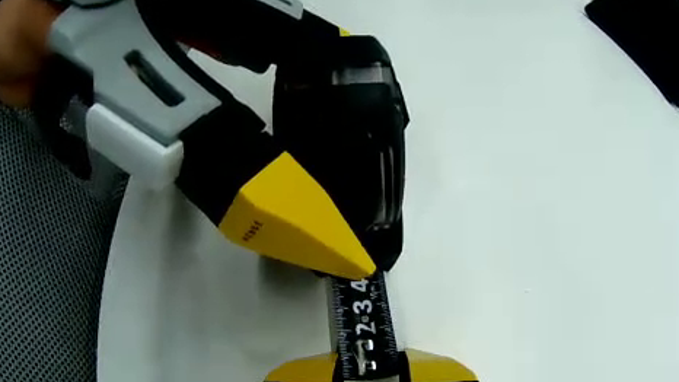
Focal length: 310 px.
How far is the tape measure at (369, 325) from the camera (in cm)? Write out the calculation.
True size ≈ 2.4 cm
Edge pixels: (332, 332), (391, 321)
Apparent size = √((391 - 332)² + (332 - 321)²) = 60 px
Distance from the camera = focal length · true size / apparent size = 310 · 2.4 / 60 = 12.4 cm
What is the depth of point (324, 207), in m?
0.088
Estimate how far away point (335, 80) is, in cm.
9.0
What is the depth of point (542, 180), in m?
0.166
